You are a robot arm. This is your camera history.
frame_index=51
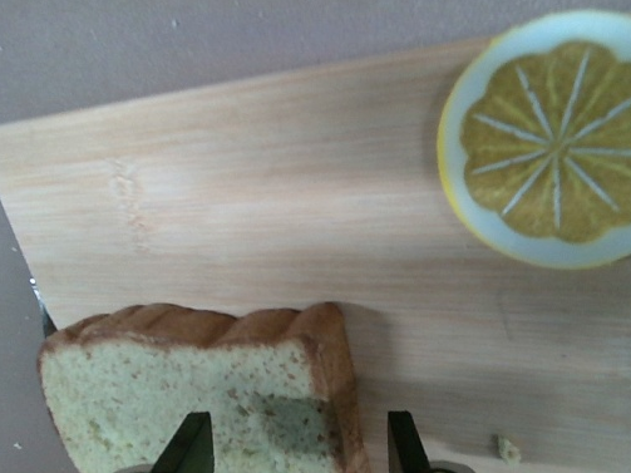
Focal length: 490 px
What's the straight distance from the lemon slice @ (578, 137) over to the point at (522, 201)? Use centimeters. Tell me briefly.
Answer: Estimated: 1.9 centimeters.
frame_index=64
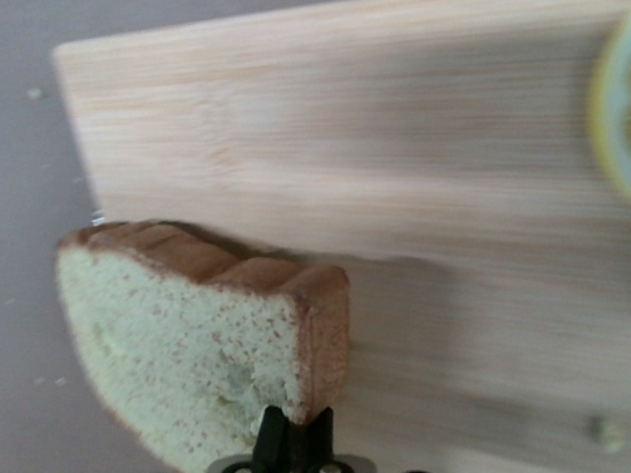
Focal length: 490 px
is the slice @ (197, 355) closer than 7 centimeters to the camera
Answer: no
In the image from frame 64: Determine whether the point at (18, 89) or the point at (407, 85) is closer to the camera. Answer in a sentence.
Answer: That would be the point at (407, 85).
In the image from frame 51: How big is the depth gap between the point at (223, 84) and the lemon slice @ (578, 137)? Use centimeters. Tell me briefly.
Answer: About 3.7 centimeters further away.
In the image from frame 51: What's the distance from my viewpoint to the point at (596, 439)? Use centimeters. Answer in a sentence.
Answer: The camera is 13.5 centimeters from the point at (596, 439).
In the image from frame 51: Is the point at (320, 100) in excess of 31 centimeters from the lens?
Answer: no
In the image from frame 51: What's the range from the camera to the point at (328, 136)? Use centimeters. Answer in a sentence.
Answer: The camera is 13.7 centimeters from the point at (328, 136).
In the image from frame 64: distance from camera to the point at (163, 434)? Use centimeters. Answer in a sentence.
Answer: I'd say 19.2 centimeters.
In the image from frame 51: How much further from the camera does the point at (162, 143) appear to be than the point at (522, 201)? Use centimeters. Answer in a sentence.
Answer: It's 4.2 centimeters farther away.
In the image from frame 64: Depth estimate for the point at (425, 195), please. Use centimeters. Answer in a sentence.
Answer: The point at (425, 195) sits about 13.5 centimeters away.
